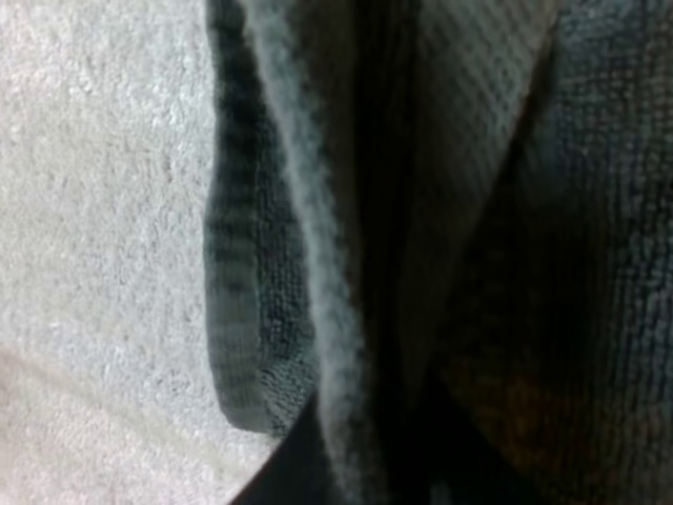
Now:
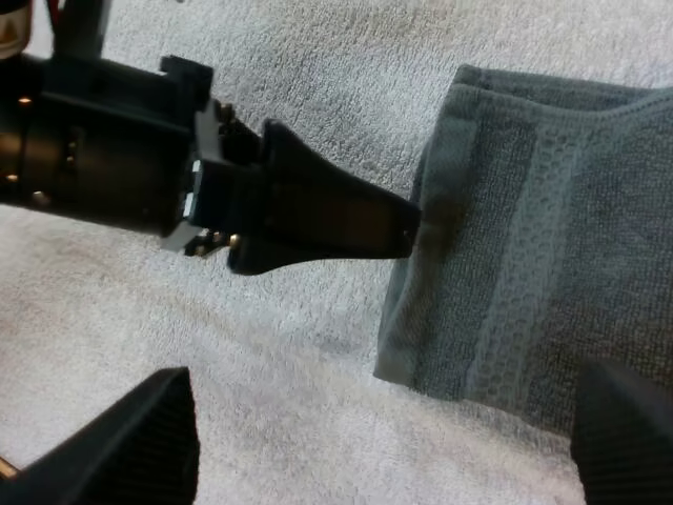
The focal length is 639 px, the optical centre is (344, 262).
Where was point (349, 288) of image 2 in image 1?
[180, 308]
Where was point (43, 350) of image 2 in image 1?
out of view
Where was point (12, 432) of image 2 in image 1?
out of view
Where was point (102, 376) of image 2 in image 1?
out of view
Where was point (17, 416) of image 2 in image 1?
out of view
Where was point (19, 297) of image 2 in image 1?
out of view
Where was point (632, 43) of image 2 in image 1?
out of view
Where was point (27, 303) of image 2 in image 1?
out of view
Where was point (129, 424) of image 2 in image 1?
on the gripper
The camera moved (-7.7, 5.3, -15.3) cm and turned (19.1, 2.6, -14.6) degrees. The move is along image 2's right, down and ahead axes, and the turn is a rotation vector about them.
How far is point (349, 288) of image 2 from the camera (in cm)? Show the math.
Match in image 1: (180, 308)
Lens distortion: small
Corrected for the turn = (180, 308) rotated by (-19.1, -2.6, 14.6) degrees = (100, 483)
Parallax in x = 100 − 349 = -249 px
Pixels from centre = 100 − 344 = -244 px
Depth = (focal length × move right − pixels from centre × move ahead) ÷ parallax = (639 × (-7.7) − (-244) × (-15.3)) ÷ (-249) = (-4920.3 − 3733.2) ÷ (-249) = -8653.5 ÷ (-249) = 34.8 cm
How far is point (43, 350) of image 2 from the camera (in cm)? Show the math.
Match in image 1: out of view, so can't triangulate
Depth by eye ≈ 44.7 cm
